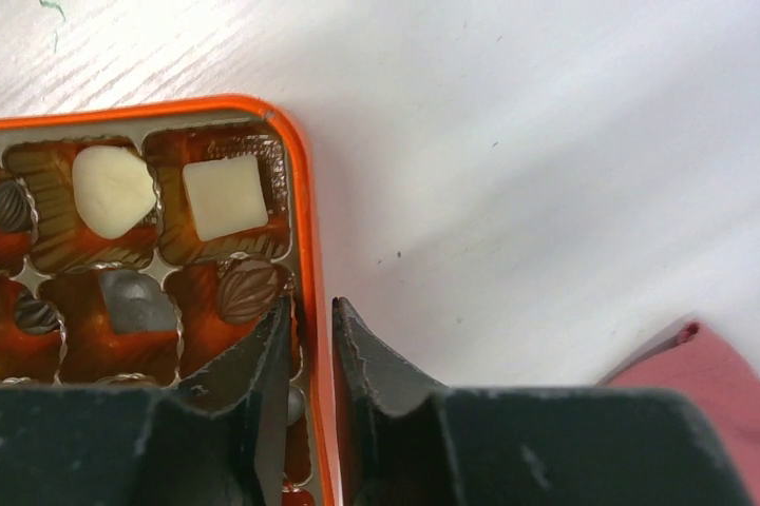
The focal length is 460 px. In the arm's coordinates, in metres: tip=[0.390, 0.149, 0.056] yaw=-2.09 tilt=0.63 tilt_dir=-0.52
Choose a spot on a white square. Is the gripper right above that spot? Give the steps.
White square: pixel (223, 183)
Going straight down, the gripper lands at: (311, 266)
Error right in the image ≈ -0.031 m
Error up in the image ≈ 0.038 m
Image right, in the arm's axes = (cos(yaw), sin(yaw)) = (cos(-2.09), sin(-2.09)) = (-0.496, -0.868)
Image up, in the arm's axes = (-sin(yaw), cos(yaw)) = (0.868, -0.496)
Move = error right · image right + error up · image up = -0.031 · (-0.496, -0.868) + 0.038 · (0.868, -0.496) = (0.048, 0.008) m
Goal = tip + move = (0.390, 0.149) + (0.048, 0.008) = (0.438, 0.157) m
Distance to move = √(0.048² + 0.008²) = 0.049 m
Lined up (within 0.02 m)? 0.049 ≥ 0.02, so no
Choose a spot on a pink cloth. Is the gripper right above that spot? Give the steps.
Pink cloth: pixel (701, 368)
Going straight down, the gripper lands at: (311, 266)
Error right in the image ≈ 0.167 m
Error up in the image ≈ -0.042 m
Image right, in the arm's axes = (cos(yaw), sin(yaw)) = (cos(-2.09), sin(-2.09)) = (-0.496, -0.868)
Image up, in the arm's axes = (-sin(yaw), cos(yaw)) = (0.868, -0.496)
Move = error right · image right + error up · image up = 0.167 · (-0.496, -0.868) + (-0.042) · (0.868, -0.496) = (-0.119, -0.124) m
Goal = tip + move = (0.390, 0.149) + (-0.119, -0.124) = (0.271, 0.025) m
Distance to move = √((-0.119)² + (-0.124)²) = 0.172 m
Lined up (within 0.02 m)? 0.172 ≥ 0.02, so no
